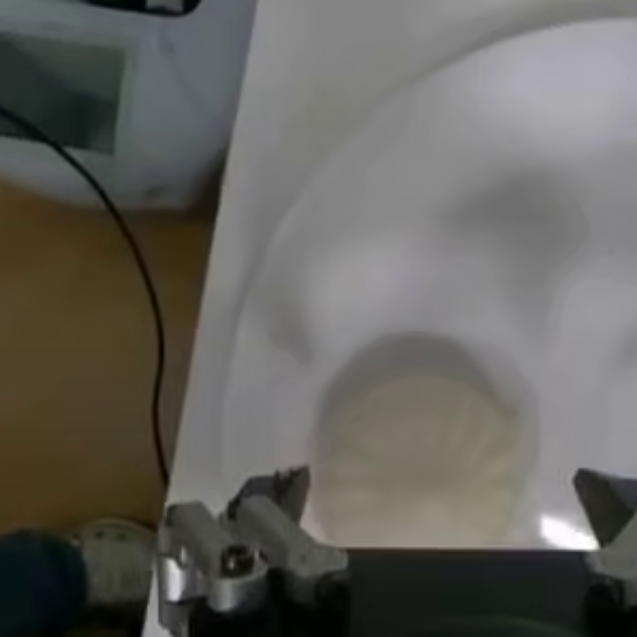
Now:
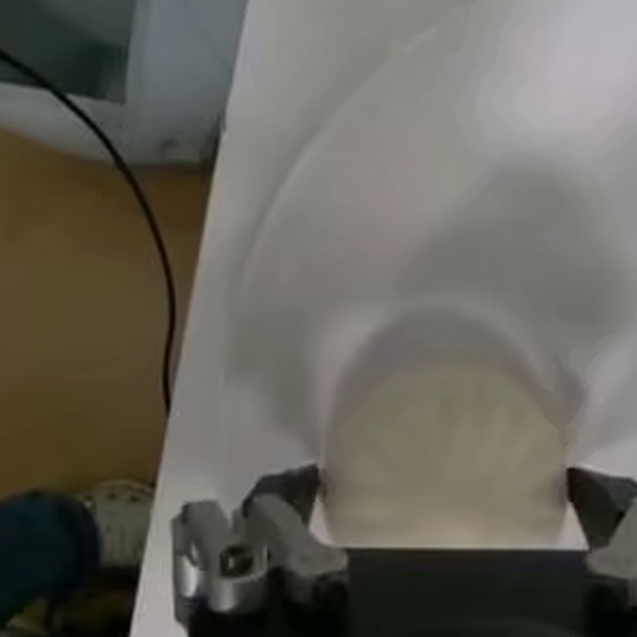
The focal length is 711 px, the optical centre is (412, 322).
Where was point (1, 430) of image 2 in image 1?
out of view
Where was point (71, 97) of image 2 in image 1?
[63, 148]
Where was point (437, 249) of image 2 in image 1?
[411, 276]
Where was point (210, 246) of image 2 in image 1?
[217, 279]
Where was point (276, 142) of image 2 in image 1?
[273, 189]
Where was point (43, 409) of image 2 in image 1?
[31, 450]
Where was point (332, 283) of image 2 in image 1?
[323, 306]
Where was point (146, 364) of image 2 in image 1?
[133, 403]
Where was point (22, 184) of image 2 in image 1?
[11, 232]
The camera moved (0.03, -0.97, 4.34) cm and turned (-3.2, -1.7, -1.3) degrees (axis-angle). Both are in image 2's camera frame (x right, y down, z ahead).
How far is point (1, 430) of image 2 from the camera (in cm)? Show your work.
Same point in image 1: out of view, so can't triangulate
Depth by eye ≈ 108.5 cm
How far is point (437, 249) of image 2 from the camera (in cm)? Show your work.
Same point in image 1: (411, 276)
Lens distortion: small
Without the rotation = (411, 276) rotated by (3.2, 1.7, 1.3) degrees = (434, 236)
Parallax in y = 236 - 249 = -13 px
Pixels from centre = 236 - 322 = -86 px
Depth = (focal length * move down - pixels from centre * move ahead) / parallax = (711 * (-0.97) - (-86) * 4.34) / (-13) = (-689.67 - (-373.24)) / (-13) = -316.43 / (-13) = 24.3 cm
